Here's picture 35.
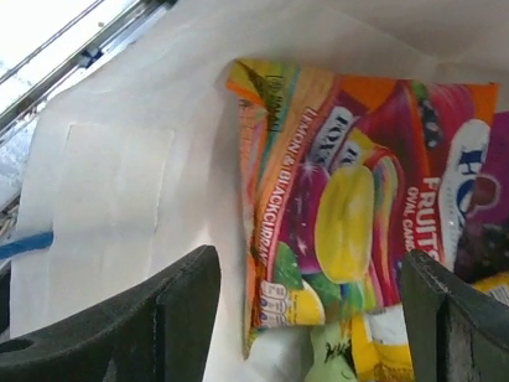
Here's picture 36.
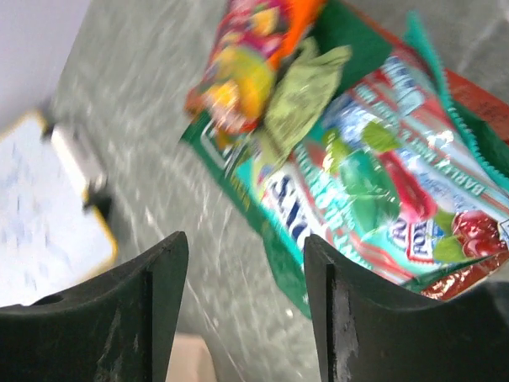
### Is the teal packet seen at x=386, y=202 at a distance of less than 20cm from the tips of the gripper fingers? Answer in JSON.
{"estimate": true}

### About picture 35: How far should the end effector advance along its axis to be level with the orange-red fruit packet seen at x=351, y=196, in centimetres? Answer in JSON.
{"estimate_cm": 5.6}

